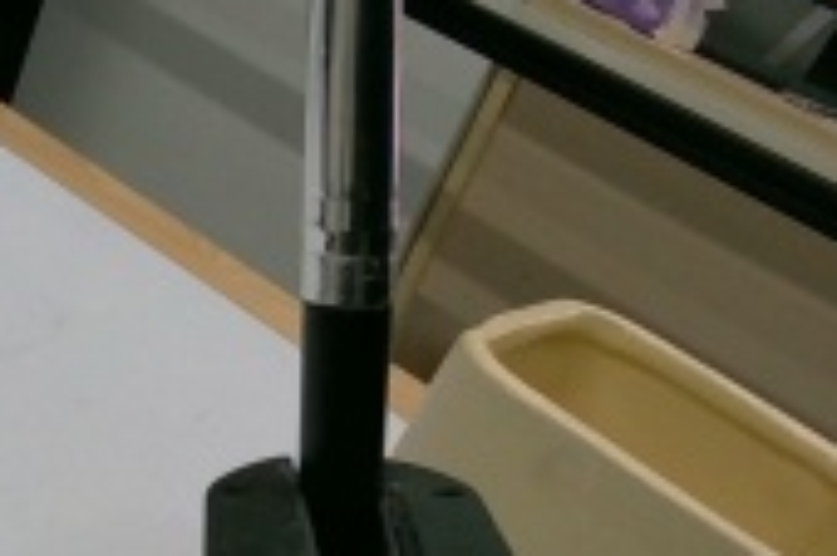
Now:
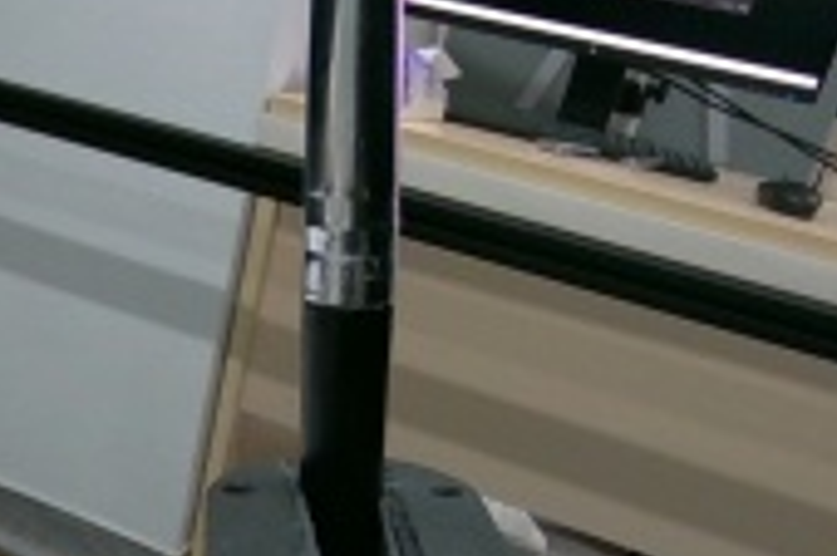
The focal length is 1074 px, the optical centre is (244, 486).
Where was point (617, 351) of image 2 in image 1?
[809, 315]
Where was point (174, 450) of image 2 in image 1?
hidden
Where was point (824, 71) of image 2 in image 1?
out of view
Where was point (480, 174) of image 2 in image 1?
[723, 108]
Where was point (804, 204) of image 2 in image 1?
out of view
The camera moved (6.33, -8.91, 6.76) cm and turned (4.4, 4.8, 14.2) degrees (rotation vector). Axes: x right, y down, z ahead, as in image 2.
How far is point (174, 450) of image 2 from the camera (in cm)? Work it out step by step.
Match in image 1: hidden, so can't triangulate
Depth by eye ≈ 154.2 cm
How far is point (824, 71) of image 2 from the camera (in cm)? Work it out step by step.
Match in image 1: out of view, so can't triangulate
Depth by eye ≈ 138.7 cm
